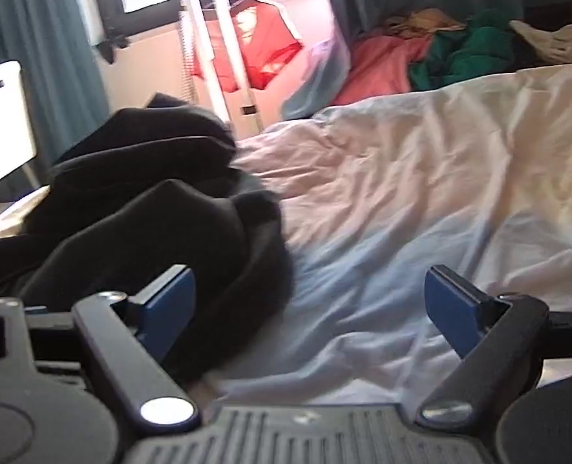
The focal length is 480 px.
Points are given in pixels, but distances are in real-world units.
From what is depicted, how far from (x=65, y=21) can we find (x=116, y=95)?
1.291 ft

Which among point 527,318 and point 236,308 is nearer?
point 527,318

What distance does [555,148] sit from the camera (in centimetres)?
54.7

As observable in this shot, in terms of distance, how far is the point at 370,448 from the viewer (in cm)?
5.4

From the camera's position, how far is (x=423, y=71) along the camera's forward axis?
51.17 inches

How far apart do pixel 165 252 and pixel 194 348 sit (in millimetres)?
85

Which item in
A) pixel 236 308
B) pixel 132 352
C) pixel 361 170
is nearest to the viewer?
pixel 132 352

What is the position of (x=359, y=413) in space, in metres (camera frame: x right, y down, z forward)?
(0.009, 0.024, 0.060)

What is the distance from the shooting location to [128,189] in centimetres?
54.3

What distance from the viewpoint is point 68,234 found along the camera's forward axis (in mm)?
518

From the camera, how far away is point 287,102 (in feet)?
5.073

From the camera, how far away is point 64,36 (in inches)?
67.80

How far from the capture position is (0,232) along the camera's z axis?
2.249 feet

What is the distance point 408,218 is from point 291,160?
9.96 inches

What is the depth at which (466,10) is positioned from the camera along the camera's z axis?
5.141 ft

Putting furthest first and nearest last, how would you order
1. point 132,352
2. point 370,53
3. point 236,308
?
point 370,53
point 236,308
point 132,352

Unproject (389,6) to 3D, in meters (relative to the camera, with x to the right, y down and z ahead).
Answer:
(0.367, -0.798, 1.555)

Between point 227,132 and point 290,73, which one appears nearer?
point 227,132

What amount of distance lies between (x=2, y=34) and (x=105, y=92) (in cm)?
59.8

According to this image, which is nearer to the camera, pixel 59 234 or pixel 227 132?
pixel 59 234

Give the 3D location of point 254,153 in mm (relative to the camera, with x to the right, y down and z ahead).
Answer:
(-49, -120, 732)

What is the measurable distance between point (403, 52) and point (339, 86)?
0.763ft

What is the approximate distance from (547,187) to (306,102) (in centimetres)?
108.1
